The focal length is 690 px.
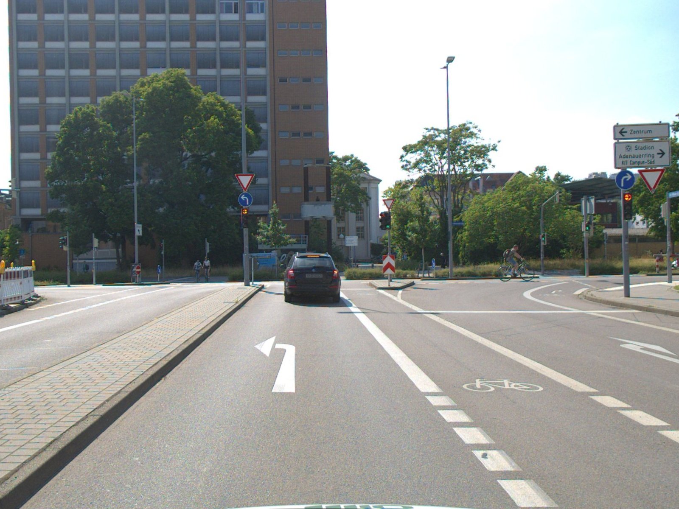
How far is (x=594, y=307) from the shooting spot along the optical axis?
1907 centimetres

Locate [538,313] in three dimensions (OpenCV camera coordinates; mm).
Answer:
(5052, 1425, 17526)

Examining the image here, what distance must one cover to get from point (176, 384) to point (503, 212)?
2096 inches

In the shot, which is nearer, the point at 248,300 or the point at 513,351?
the point at 513,351

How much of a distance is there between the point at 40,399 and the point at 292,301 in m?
14.4

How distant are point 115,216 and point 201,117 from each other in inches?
509

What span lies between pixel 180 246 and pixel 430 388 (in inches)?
2401

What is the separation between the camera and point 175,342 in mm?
10445

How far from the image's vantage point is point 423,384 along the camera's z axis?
26.6ft

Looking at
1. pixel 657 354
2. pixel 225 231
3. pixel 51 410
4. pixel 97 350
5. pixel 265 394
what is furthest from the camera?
pixel 225 231

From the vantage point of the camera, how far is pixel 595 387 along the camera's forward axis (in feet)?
26.0

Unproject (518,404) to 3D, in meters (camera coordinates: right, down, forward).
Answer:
(1.79, 1.43, 6.90)

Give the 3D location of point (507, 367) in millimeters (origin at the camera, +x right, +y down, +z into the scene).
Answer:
(2238, 1437, 9184)

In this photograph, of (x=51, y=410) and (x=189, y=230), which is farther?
(x=189, y=230)

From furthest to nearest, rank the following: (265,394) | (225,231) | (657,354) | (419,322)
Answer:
(225,231), (419,322), (657,354), (265,394)

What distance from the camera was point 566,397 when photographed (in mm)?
7312

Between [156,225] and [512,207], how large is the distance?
32.8m

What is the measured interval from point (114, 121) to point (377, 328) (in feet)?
220

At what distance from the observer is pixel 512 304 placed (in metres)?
20.4

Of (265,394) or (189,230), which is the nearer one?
(265,394)

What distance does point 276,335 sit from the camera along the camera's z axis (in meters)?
12.4

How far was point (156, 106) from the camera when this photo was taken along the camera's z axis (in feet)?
216

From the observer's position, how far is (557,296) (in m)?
24.0
